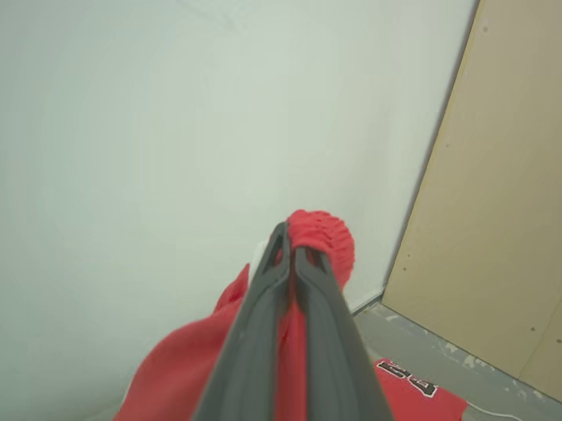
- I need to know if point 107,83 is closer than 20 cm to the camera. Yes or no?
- No
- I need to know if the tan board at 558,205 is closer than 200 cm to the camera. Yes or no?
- Yes
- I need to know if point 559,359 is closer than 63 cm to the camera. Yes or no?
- No
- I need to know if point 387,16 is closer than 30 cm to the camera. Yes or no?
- No
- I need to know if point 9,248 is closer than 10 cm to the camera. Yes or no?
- No
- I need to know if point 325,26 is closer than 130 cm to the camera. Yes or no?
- Yes
